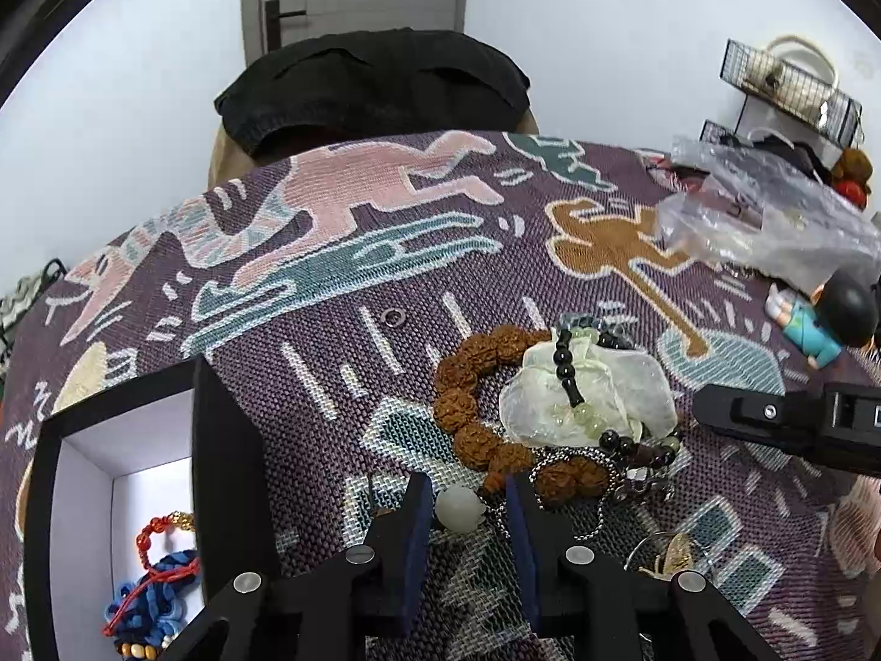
Locate any box with one point. It may not be in the frame, in which case answer "n/a".

column 226, row 426

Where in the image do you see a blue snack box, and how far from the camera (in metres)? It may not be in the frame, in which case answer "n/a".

n/a

distance camera the purple woven cloth @ column 354, row 353
Report lengths in metres. It may not be in the frame, in which case answer "n/a".

Roughly 0.187 meters from the viewpoint.

Give the pixel coordinates of a white bead. It may not be in the frame, in which case answer "n/a".

column 461, row 510

Point to the pale green pouch, then give the depth in metres. It may not be in the frame, in which case answer "n/a".

column 586, row 389, 0.145 meters

